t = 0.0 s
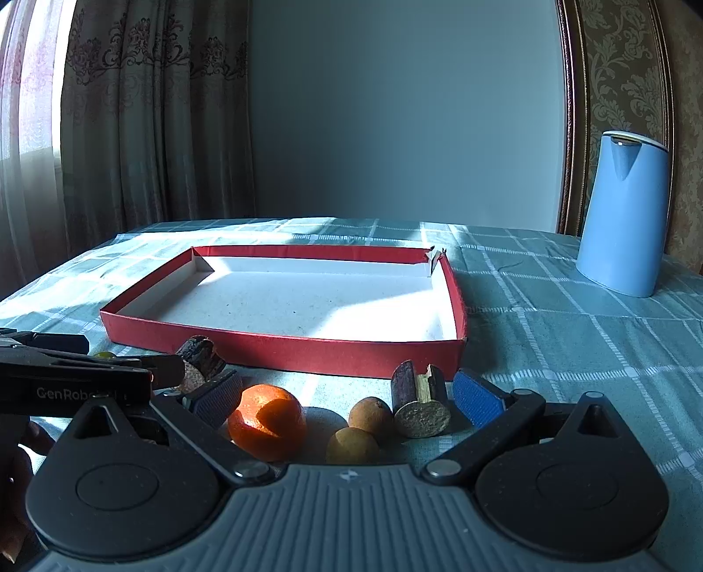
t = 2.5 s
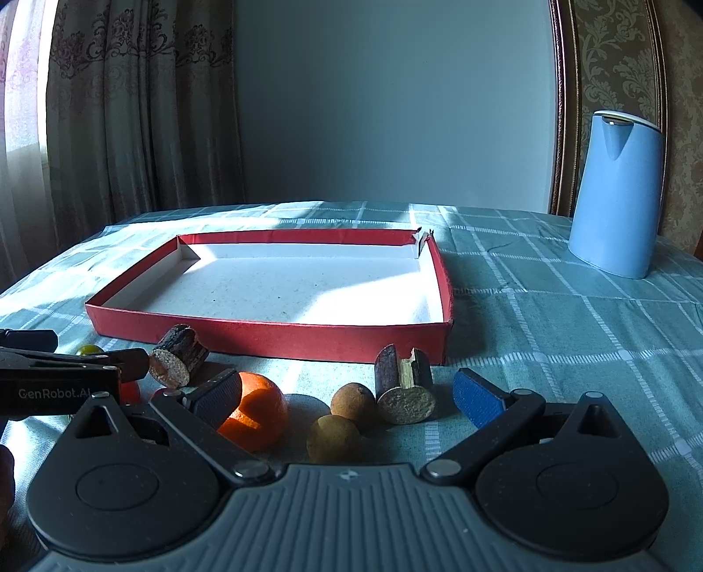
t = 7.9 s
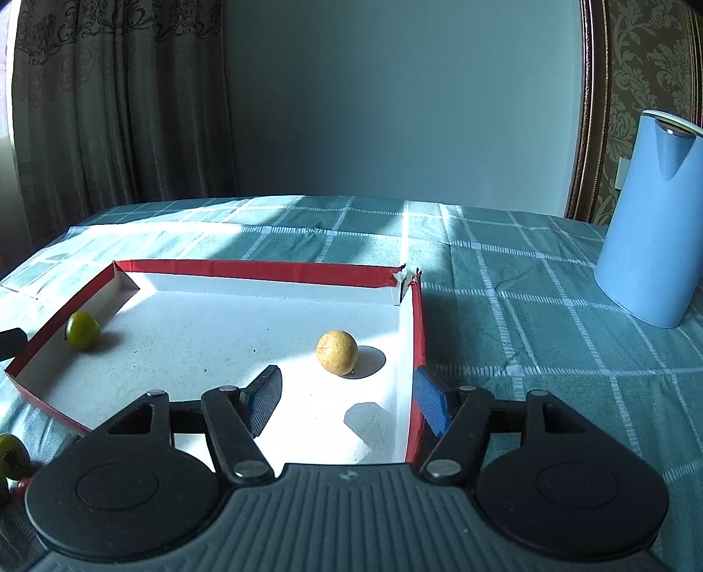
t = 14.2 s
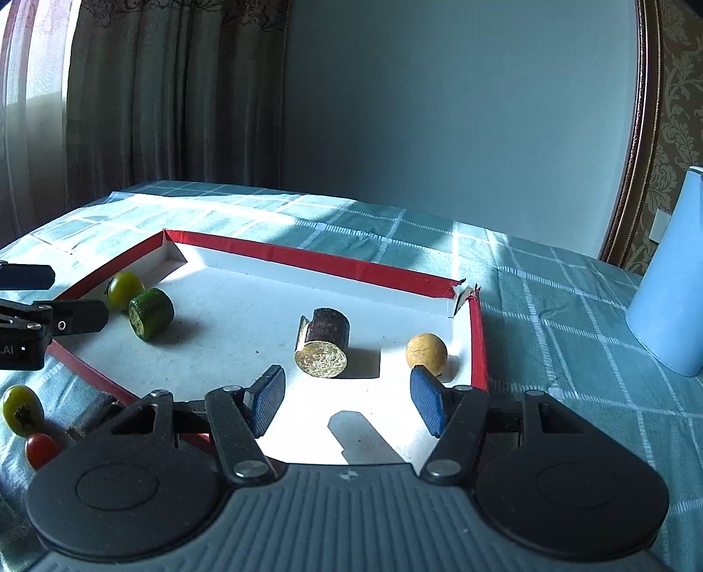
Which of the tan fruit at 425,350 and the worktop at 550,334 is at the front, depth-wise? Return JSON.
{"answer": "tan fruit"}
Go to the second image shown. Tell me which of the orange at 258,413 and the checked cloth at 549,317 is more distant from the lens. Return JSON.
{"answer": "checked cloth"}
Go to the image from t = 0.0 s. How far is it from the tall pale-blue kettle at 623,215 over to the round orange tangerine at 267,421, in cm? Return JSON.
{"answer_cm": 49.5}
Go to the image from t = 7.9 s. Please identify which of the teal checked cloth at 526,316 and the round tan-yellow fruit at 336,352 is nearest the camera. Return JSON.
{"answer": "round tan-yellow fruit"}
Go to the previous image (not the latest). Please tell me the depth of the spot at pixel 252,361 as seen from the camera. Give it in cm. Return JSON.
{"answer_cm": 23.2}
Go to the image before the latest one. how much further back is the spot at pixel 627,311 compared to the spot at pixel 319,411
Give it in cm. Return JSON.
{"answer_cm": 7.5}
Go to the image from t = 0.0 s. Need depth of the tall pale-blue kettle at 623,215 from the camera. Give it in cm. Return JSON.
{"answer_cm": 33.2}
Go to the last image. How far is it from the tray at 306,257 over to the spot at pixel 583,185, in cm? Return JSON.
{"answer_cm": 89.6}
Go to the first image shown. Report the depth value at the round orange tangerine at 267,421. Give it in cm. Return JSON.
{"answer_cm": 15.7}
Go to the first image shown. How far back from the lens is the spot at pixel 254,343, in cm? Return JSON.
{"answer_cm": 22.4}
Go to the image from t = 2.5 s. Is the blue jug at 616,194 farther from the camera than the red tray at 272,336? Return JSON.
{"answer": true}
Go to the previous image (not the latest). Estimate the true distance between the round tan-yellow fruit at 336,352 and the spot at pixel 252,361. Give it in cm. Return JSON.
{"answer_cm": 6.7}
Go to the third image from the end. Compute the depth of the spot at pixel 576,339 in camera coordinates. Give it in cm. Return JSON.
{"answer_cm": 23.3}
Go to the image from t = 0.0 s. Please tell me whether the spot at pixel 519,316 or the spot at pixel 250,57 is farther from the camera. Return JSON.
{"answer": "spot at pixel 250,57"}
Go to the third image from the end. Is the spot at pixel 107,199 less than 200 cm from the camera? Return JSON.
{"answer": true}
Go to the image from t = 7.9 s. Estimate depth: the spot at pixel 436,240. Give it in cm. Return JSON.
{"answer_cm": 40.4}
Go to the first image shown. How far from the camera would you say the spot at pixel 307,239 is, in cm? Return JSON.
{"answer_cm": 53.4}
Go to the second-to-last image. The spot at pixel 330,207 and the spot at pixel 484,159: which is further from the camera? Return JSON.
{"answer": "spot at pixel 484,159"}
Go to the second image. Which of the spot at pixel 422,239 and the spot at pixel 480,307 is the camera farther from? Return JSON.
{"answer": "spot at pixel 422,239"}
